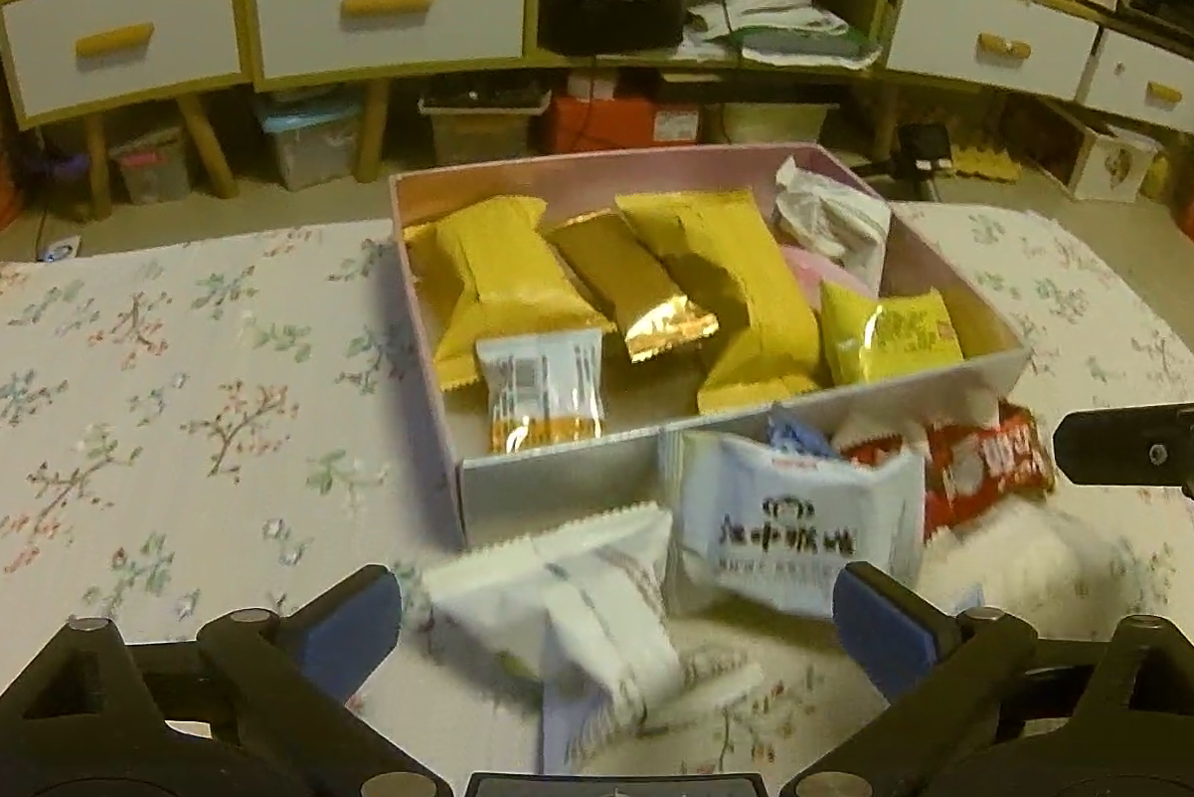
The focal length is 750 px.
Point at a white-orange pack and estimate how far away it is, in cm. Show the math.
Position in the image: (544, 395)
Endpoints: (489, 398), (599, 384)
Apparent size = √((599 − 489)² + (398 − 384)²) = 111 px
True size ≈ 4.2 cm
Distance from the camera = focal length × true size ÷ apparent size = 750 × 4.2 ÷ 111 = 28.4 cm
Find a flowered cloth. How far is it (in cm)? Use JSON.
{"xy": [121, 425], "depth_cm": 27.7}
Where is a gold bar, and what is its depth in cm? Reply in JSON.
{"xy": [633, 296], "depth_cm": 30.7}
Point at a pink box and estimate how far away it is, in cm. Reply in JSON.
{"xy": [552, 489], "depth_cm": 24.0}
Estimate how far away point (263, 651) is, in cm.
8.4
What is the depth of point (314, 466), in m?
0.276
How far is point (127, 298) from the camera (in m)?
0.336
